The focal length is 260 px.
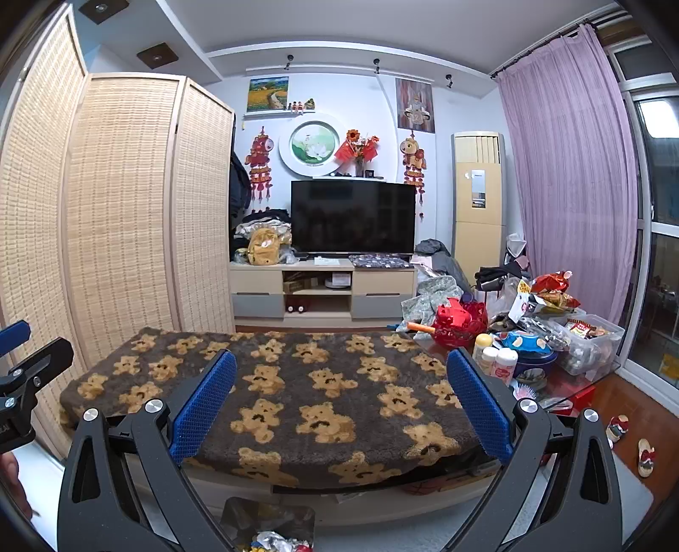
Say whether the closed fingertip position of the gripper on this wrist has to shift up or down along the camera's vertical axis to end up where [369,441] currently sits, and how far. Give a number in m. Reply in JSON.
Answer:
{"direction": "down", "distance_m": 0.264}

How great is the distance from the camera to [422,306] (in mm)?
1876

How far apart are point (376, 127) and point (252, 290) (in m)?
1.84

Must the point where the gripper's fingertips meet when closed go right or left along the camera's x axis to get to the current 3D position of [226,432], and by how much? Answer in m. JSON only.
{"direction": "left", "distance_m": 0.220}

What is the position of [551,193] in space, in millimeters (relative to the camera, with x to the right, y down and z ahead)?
(1651, -668, 1446)

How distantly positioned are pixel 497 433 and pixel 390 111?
2701 millimetres

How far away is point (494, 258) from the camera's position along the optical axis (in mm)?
1895

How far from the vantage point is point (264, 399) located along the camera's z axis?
20.95 inches

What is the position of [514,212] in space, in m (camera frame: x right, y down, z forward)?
(1.605, -0.612, 1.943)

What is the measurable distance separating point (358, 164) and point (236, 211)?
3.814 ft

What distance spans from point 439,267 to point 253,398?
1900 mm

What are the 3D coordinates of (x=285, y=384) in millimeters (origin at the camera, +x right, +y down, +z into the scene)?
(-132, 259, 598)

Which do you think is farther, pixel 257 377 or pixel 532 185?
pixel 532 185

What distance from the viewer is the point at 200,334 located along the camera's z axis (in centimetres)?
83.8

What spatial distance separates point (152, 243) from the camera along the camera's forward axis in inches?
33.04

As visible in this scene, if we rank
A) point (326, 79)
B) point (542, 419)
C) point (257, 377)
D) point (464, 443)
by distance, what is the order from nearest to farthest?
point (542, 419) < point (464, 443) < point (257, 377) < point (326, 79)

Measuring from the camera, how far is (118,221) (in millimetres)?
706

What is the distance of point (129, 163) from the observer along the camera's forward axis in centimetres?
68.6

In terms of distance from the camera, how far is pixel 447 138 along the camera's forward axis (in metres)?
2.20

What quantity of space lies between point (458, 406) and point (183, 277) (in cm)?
112.0

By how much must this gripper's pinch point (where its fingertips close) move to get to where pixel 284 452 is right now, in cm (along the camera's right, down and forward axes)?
(-9.8, 27.0, 25.3)

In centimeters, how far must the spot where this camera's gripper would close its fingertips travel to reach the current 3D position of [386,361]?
63.3

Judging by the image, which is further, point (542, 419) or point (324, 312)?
point (324, 312)

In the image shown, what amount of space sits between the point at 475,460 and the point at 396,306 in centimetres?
146.2

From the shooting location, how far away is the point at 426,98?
82.75 inches

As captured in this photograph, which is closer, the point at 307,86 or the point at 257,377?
the point at 257,377

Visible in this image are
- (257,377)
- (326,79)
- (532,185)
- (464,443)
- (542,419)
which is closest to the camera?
(542,419)
